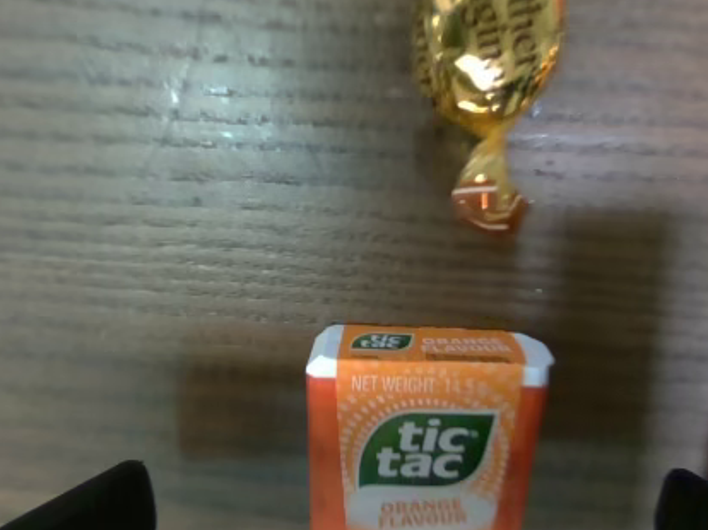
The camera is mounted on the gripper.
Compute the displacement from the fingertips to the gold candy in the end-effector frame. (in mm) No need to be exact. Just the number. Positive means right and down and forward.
+11, -74, +9
